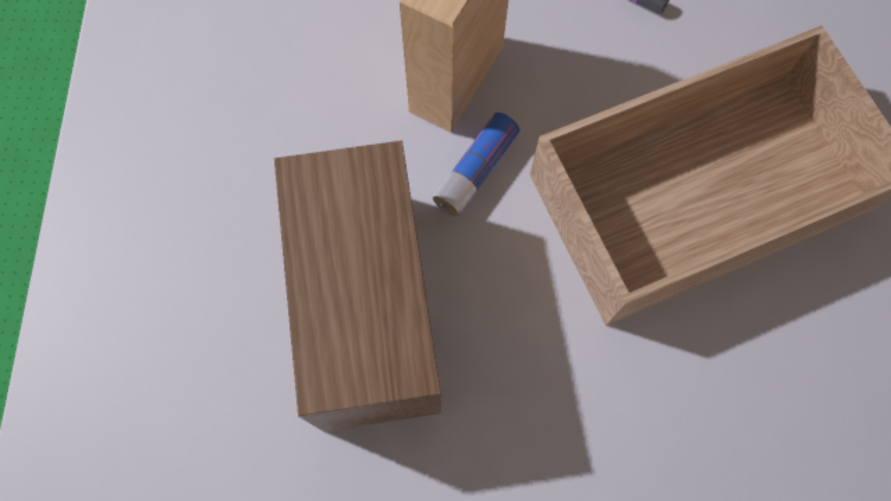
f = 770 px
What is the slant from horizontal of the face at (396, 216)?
~0 degrees
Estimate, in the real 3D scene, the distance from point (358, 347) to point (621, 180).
~0.150 m
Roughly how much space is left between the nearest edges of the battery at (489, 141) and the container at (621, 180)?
~0.014 m
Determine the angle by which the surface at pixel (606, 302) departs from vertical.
~0 degrees
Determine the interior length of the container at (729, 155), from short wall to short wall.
~0.128 m
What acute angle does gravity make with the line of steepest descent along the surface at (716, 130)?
~90 degrees
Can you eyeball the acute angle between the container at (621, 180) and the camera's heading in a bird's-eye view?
~67 degrees
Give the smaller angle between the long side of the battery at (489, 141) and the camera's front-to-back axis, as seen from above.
~34 degrees
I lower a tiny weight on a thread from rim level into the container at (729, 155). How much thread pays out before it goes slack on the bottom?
~0.036 m
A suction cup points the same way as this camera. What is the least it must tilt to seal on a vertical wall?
~72 degrees
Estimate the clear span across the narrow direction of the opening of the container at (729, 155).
~0.070 m
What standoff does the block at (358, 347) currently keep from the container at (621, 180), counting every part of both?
~0.056 m
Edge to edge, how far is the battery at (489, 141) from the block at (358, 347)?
~0.010 m
